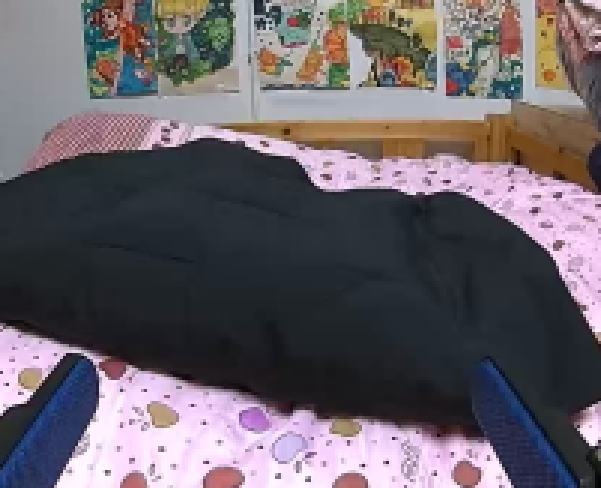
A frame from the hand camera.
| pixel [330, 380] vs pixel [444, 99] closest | Pixel [330, 380]. |
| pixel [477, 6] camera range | 109.7 centimetres. |
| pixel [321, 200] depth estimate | 32.7 centimetres. |
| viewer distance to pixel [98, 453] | 20.2 centimetres. |
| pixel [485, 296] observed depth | 27.7 centimetres. |
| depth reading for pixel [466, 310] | 26.6 centimetres. |
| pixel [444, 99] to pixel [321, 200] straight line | 105.4 centimetres. |
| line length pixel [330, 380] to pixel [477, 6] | 124.8 centimetres. |
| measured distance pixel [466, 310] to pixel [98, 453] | 22.9 centimetres. |
